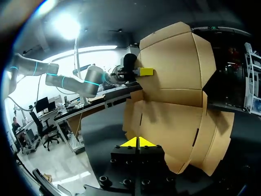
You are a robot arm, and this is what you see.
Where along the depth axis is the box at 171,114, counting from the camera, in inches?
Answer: About 8.5 in.
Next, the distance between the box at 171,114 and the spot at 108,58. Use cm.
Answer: The distance is about 366.7 cm.
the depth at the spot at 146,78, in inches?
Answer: It's about 10.6 in away.
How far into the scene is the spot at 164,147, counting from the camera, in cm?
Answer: 21.5 cm, roughly.
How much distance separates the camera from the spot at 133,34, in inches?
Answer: It's roughly 108.9 in from the lens.
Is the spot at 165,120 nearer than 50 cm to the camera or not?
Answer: Yes
